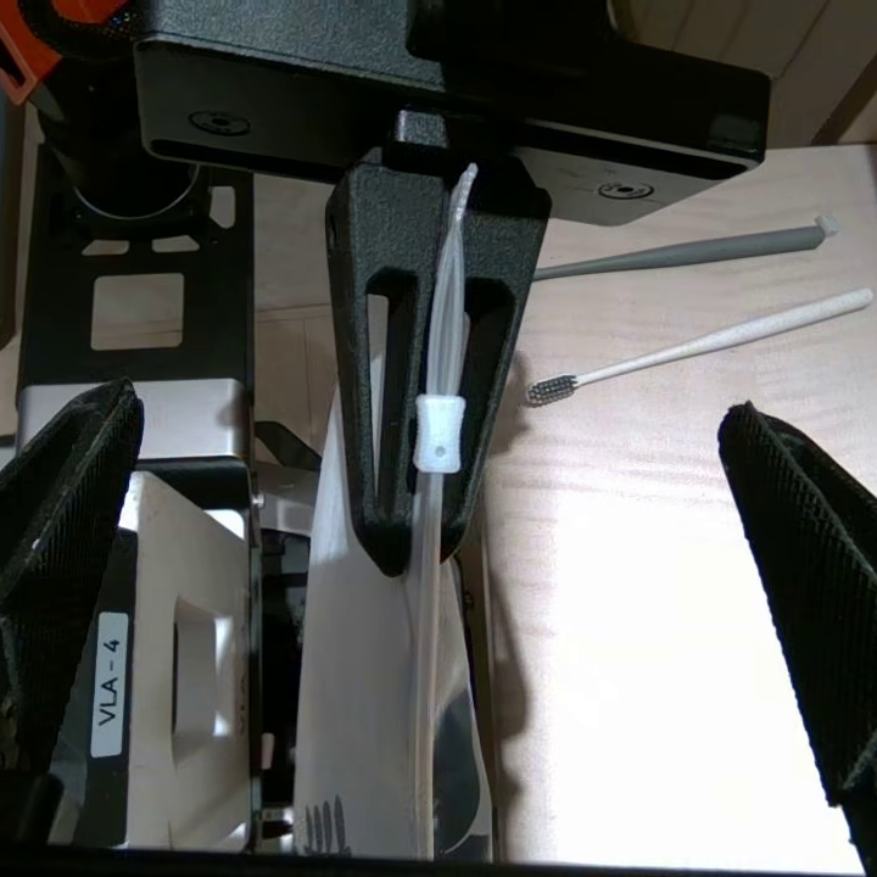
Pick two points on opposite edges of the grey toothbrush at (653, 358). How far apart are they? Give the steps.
Real size ≈ 18.6 cm
Endpoints: (527, 397), (872, 293)
Size in the image = √((872 − 527)² + (397 − 293)²) = 360 px
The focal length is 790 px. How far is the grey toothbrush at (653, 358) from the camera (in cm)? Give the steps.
Depth = focal length × real size ÷ size in the image = 790 × 18.6 ÷ 360 = 40.8 cm
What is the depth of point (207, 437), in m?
0.517
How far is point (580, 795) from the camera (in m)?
0.348
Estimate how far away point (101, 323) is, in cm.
56.2
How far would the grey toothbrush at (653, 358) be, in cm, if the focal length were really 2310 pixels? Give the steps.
Depth = focal length × real size ÷ size in the image = 2310 × 18.6 ÷ 360 = 119.3 cm
